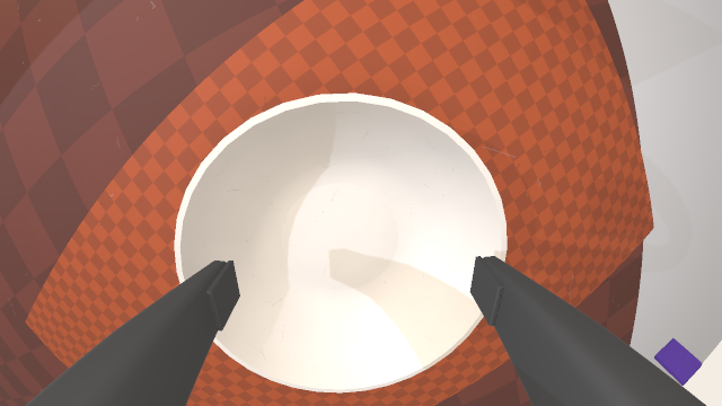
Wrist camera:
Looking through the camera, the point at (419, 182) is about 159mm away.
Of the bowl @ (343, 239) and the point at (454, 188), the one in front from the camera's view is the point at (454, 188).
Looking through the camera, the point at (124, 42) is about 131mm away.
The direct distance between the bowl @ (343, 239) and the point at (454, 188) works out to 65mm.
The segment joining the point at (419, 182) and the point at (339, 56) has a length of 74mm.
